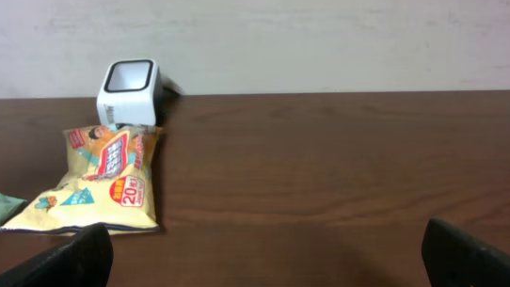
1. Estimate the straight-line distance from the gripper tips to the snack bag located at <103, 192>. (in millimeters)
roughly 259 mm
